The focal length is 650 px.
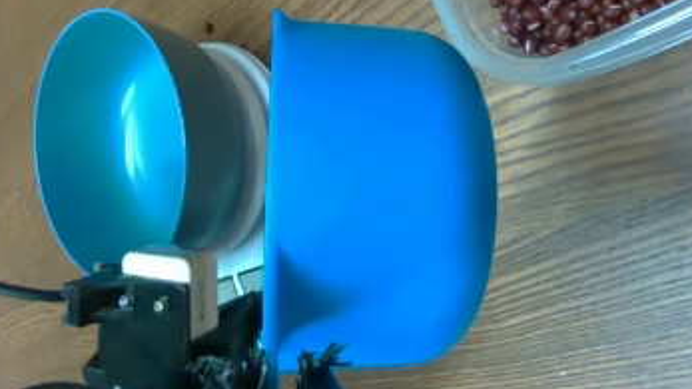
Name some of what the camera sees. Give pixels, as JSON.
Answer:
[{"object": "scoop", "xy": [377, 190]}]

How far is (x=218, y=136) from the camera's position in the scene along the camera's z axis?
356mm

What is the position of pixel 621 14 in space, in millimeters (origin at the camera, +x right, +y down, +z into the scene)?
(101, -67, 245)

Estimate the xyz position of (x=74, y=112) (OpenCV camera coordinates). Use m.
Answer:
(-0.190, -0.057, 0.435)

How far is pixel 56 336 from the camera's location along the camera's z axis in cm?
63.3

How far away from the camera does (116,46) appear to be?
409 millimetres

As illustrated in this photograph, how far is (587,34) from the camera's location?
10.00 inches

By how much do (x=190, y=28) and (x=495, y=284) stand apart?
0.943 feet

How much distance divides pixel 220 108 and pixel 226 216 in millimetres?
64

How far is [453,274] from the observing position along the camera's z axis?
111 millimetres

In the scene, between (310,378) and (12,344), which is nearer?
(310,378)

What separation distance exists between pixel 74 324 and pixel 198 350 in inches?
2.54

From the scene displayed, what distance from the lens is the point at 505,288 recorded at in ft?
1.13

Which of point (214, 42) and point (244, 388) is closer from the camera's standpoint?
point (244, 388)

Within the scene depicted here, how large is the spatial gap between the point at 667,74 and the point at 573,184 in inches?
2.49

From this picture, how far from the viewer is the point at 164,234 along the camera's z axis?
43.6 cm

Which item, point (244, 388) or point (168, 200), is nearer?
point (244, 388)

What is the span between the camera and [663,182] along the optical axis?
294 millimetres
